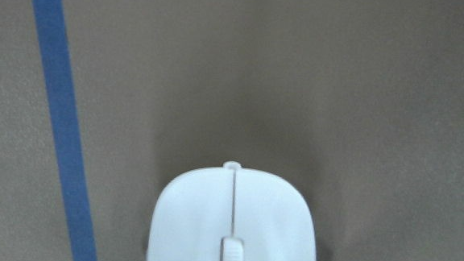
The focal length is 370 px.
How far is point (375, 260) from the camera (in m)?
0.153
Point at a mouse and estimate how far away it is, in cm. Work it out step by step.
Position in the image: (230, 218)
Opposite edges: (152, 217), (311, 217)
Size in the image = 311 - 152 = 159 px
Physical size: about 5.4 cm
Distance from the camera = focal length * physical size / size in the image = 370 * 5.4 / 159 = 12.6 cm
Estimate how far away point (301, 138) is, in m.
0.139
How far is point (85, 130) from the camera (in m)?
0.142
